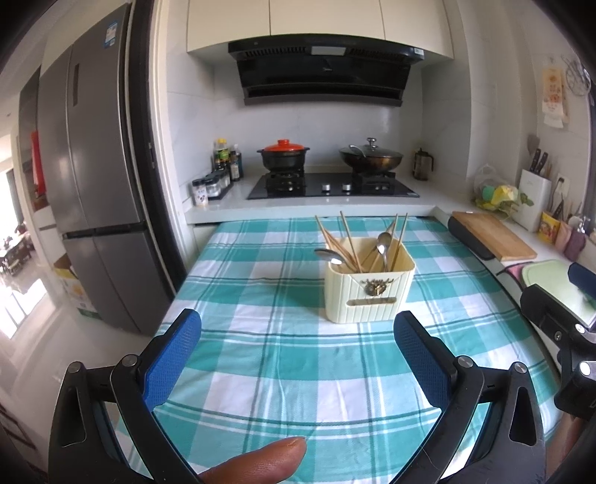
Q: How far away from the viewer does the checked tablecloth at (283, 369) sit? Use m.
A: about 0.347 m
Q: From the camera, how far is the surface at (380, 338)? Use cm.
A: about 38.7 cm
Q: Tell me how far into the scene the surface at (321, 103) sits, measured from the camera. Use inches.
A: about 44.0 in
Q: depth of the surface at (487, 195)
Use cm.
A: about 72.8 cm
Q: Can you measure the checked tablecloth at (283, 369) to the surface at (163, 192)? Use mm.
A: about 725 mm
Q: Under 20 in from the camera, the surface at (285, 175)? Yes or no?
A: no
